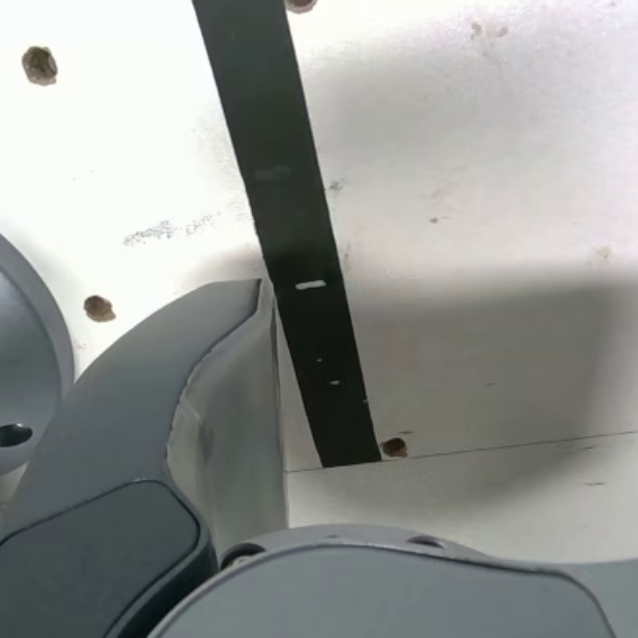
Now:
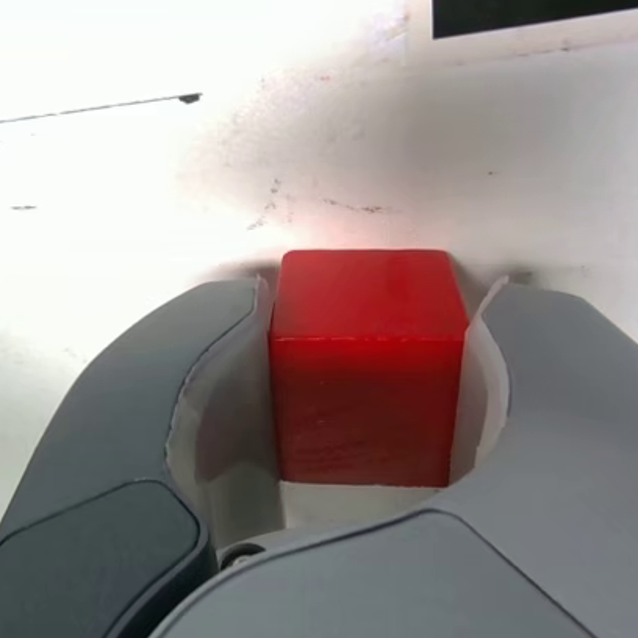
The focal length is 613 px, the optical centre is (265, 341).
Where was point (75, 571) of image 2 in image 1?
on the gripper
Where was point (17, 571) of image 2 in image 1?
on the gripper
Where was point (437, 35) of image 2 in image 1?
out of view
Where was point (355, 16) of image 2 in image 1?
out of view
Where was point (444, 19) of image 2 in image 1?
out of view
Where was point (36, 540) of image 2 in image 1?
on the gripper
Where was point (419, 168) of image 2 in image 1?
out of view
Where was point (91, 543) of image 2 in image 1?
on the gripper
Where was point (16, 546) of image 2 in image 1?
on the gripper
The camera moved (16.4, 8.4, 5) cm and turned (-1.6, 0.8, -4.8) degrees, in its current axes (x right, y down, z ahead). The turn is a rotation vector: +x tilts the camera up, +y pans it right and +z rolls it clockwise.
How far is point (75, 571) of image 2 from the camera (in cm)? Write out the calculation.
Same point in image 1: it moves with the camera, so can't triangulate
Estimated depth ≈ 6.6 cm
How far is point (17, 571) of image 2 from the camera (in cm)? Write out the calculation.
Same point in image 1: it moves with the camera, so can't triangulate
Estimated depth ≈ 6.7 cm
